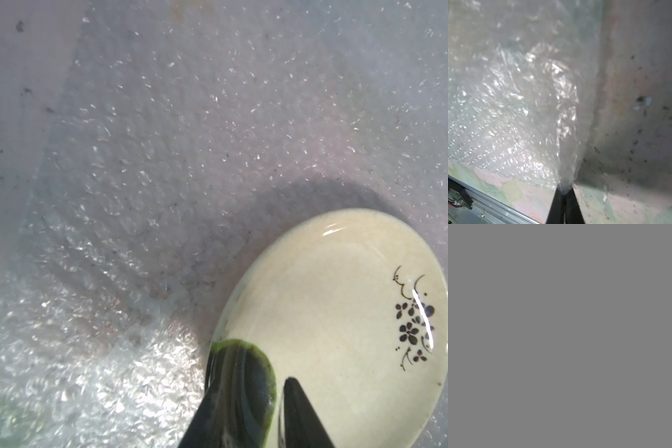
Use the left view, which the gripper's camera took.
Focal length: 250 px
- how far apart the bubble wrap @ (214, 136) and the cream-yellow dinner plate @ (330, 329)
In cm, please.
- 11.5 centimeters
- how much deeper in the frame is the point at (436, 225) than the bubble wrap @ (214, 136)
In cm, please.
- 2.9 centimeters
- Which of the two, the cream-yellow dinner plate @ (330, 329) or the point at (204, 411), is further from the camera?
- the cream-yellow dinner plate @ (330, 329)
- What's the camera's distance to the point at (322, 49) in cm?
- 12.5 centimeters
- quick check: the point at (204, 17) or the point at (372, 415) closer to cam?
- the point at (204, 17)
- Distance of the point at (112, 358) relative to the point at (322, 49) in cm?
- 17.2 centimeters
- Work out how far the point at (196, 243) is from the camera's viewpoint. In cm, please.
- 12.2 centimeters
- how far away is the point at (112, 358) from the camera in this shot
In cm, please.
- 12.0 centimeters
